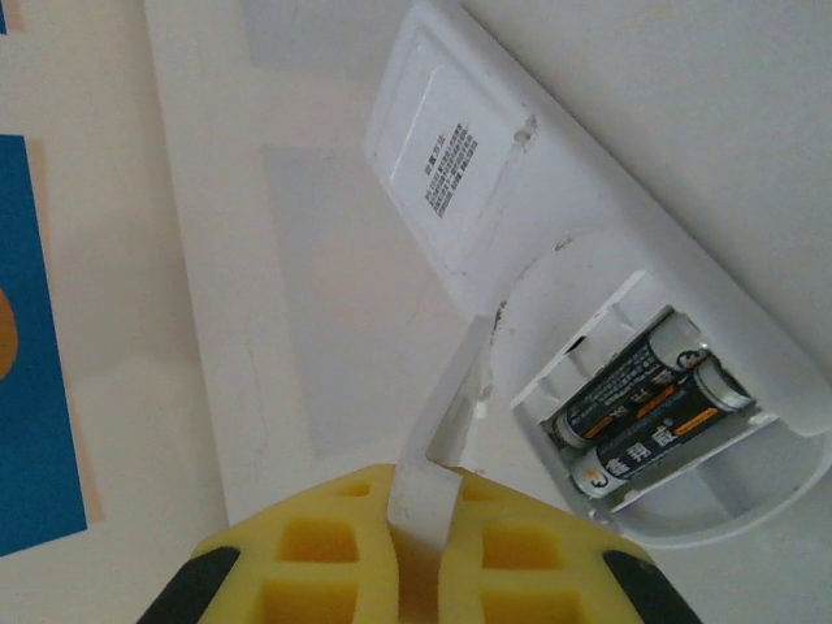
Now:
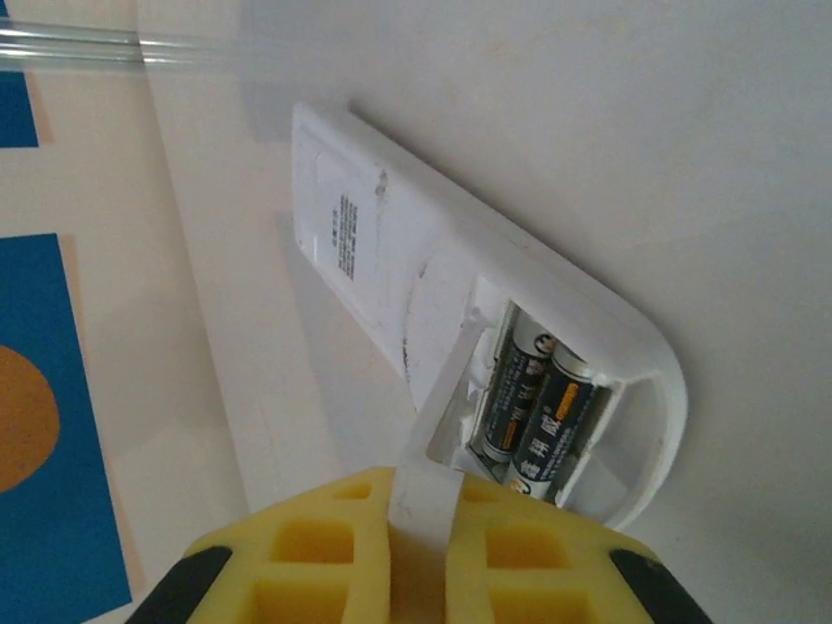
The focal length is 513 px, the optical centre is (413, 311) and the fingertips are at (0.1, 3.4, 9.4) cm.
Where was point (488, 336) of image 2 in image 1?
[619, 331]
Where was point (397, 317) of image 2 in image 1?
[495, 274]
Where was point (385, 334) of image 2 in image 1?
[468, 286]
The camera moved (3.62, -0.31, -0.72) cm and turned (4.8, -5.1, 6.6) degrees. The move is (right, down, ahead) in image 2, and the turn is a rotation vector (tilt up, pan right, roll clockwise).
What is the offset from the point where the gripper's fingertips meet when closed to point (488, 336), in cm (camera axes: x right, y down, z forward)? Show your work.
Match in image 1: (619, 331)
Lens distortion: small
Without the rotation = (619, 331) rotated by (-4.8, 5.1, -6.6) degrees = (679, 348)
Parallax in x = 679 - 488 = 191 px
Pixels from centre = 679 - 413 = 266 px
Depth = (focal length * move right - pixels from centre * move ahead) / parallax = (513 * 3.62 - 266 * (-0.72)) / 191 = (1857.06 - (-191.52)) / 191 = 2048.58 / 191 = 10.7 cm
Right of the camera = (x - centre x) * depth / focal length = (488 - 413) * 10.7 / 513 = 1.6 cm
Down from the camera = (y - centre y) * depth / focal length = (336 - 311) * 10.7 / 513 = 0.5 cm
From the fingertips = (right, down, depth) - fingertips = (1.6, 0.5, 10.7) - (0.1, 3.4, 9.4) = (1.5, -2.9, 1.3) cm
Between the fingers? no
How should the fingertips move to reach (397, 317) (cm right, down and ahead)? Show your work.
Match in image 1: (495, 274)
Lens distortion: small
Without the rotation = (495, 274) rotated by (-4.8, 5.1, -6.6) degrees = (540, 305)
Parallax in x = 540 - 397 = 143 px
Pixels from centre = 540 - 413 = 127 px
Depth = (focal length * move right - pixels from centre * move ahead) / parallax = (513 * 3.62 - 127 * (-0.72)) / 143 = (1857.06 - (-91.44)) / 143 = 1948.5 / 143 = 13.6 cm
Right of the camera = (x - centre x) * depth / focal length = (397 - 413) * 13.6 / 513 = -0.4 cm
Down from the camera = (y - centre y) * depth / focal length = (317 - 311) * 13.6 / 513 = 0.2 cm
From the fingertips = (right, down, depth) - fingertips = (-0.4, 0.2, 13.6) - (0.1, 3.4, 9.4) = (-0.5, -3.2, 4.2) cm
Between the fingers? no
